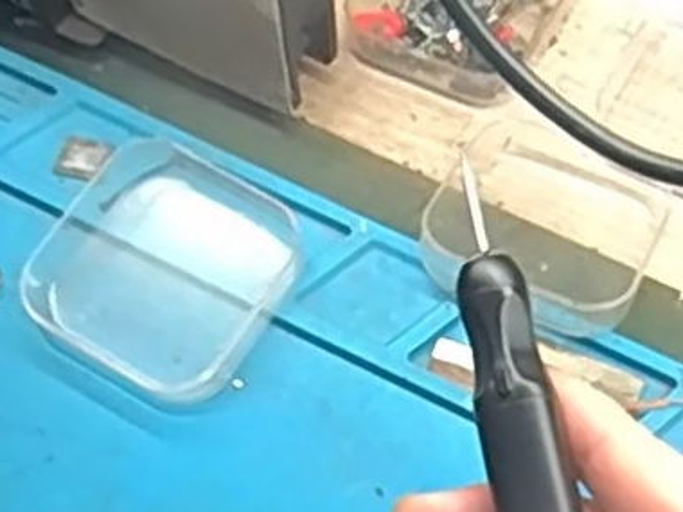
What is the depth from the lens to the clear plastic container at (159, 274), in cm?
32.3
